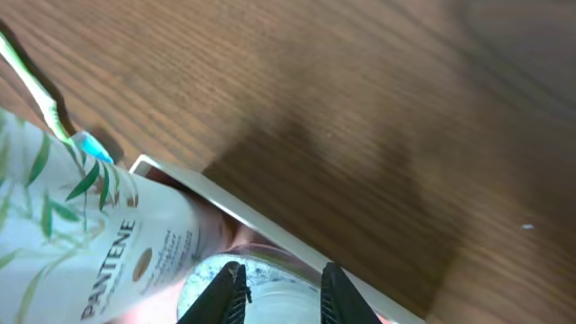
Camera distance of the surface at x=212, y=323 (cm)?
It's 6.6 centimetres away.
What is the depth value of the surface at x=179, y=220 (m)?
It's about 0.143 metres away.
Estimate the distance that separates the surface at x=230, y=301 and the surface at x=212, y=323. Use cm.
Around 1.5 centimetres, point to point.
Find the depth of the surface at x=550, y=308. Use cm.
Roughly 22.8 centimetres from the viewpoint.
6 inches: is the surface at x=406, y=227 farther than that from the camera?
yep
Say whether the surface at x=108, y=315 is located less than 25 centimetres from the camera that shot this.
yep
